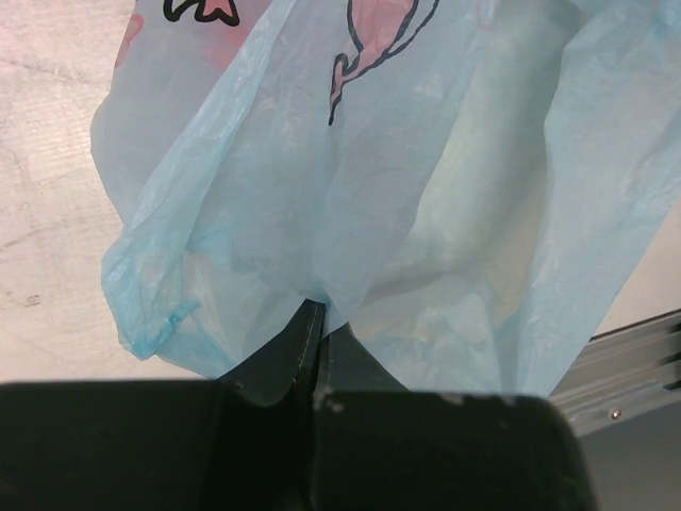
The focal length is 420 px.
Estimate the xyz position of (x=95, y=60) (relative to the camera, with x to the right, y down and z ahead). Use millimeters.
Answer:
(-131, -107, 222)

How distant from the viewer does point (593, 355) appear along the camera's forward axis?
35.2 centimetres

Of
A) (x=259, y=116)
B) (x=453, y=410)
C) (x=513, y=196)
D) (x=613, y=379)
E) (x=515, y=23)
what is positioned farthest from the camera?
(x=613, y=379)

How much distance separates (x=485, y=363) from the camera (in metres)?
0.289

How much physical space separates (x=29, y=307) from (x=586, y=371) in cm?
41.3

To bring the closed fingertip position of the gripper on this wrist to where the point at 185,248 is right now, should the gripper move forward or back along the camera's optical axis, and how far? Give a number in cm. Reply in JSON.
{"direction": "forward", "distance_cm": 4.6}

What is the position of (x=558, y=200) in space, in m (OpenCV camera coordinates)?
(0.147, -0.040, 0.278)

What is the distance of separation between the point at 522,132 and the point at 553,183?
4.0 centimetres

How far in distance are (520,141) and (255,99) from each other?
0.587 ft

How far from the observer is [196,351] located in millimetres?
196

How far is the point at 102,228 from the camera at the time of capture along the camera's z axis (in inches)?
9.47

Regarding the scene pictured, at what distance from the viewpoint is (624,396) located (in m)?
0.369

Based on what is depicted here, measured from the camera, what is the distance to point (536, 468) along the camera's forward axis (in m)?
0.029

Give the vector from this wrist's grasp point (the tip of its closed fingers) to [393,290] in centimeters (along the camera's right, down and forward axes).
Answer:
(4.1, 0.3, 12.8)

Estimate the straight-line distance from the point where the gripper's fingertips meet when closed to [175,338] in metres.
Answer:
0.084

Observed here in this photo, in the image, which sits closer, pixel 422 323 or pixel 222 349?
pixel 222 349

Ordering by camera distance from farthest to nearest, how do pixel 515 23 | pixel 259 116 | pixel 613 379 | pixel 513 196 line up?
pixel 613 379, pixel 513 196, pixel 515 23, pixel 259 116

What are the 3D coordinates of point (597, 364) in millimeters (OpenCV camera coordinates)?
(222, 89, 355)

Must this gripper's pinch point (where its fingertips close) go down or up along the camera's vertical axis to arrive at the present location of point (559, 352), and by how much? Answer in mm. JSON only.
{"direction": "down", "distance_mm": 47}

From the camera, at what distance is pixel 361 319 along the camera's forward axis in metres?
0.277

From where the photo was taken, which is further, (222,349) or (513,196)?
(513,196)

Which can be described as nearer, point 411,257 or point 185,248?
point 185,248

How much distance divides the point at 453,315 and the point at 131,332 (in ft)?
0.657

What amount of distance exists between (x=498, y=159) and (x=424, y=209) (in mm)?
61

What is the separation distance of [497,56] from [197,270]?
221 millimetres

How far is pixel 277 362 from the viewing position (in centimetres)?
8.8

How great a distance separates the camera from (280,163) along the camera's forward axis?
194 millimetres
